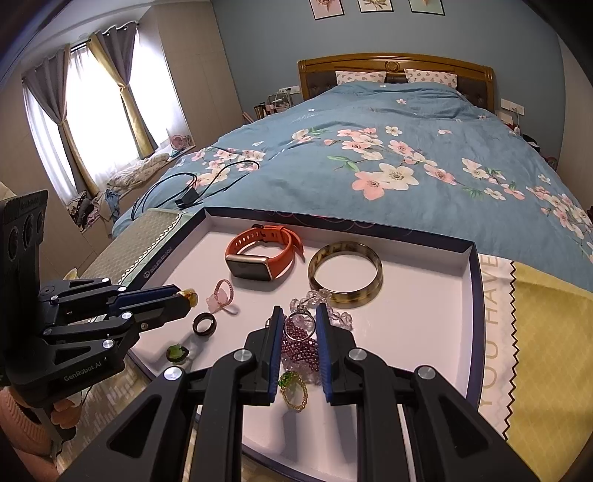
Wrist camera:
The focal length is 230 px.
> With the gripper opened to 30 millimeters, will the orange smartwatch near (248, 266) fit between the fingers?
No.
> Distance of the blue floral duvet near (441, 169) from the lens? [mm]
That's 448 millimeters.
